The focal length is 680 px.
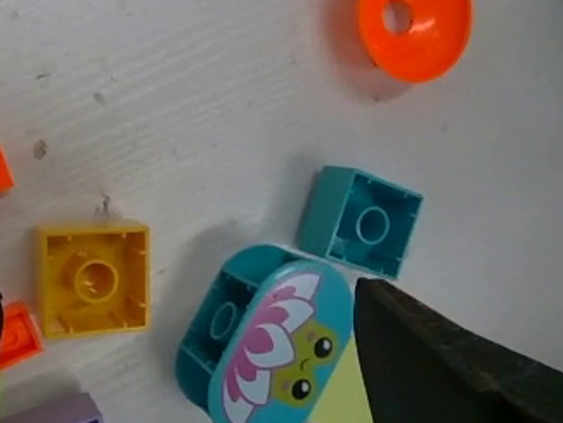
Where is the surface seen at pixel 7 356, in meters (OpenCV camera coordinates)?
(-0.083, 0.044, 0.197)

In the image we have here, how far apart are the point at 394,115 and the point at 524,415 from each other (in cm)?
19.4

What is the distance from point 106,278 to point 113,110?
54 mm

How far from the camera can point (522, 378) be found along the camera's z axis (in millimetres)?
91

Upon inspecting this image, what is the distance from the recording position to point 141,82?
21.5 centimetres

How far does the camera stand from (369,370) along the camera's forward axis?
0.143 m

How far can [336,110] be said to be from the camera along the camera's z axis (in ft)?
0.820

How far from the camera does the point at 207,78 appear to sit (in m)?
0.225

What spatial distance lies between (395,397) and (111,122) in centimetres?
13.0

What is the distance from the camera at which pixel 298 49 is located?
240 millimetres

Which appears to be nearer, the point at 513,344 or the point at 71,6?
the point at 71,6

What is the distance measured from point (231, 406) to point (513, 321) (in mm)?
149

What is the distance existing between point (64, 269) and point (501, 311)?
19.0cm

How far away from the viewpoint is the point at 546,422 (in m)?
0.073

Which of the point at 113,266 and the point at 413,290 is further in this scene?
the point at 413,290

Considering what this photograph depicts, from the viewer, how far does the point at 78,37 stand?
0.668ft

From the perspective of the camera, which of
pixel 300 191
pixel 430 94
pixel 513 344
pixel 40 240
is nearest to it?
pixel 40 240

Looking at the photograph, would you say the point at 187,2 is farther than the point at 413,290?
No

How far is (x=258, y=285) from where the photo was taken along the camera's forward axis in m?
0.213

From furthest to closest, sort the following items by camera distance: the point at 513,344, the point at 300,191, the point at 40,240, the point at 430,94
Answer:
1. the point at 513,344
2. the point at 430,94
3. the point at 300,191
4. the point at 40,240

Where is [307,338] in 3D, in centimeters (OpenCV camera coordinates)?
(0.8, 4.0, 21.8)

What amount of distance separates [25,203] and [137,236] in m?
0.037

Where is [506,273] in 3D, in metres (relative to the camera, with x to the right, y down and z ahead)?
(0.094, 0.026, 0.298)
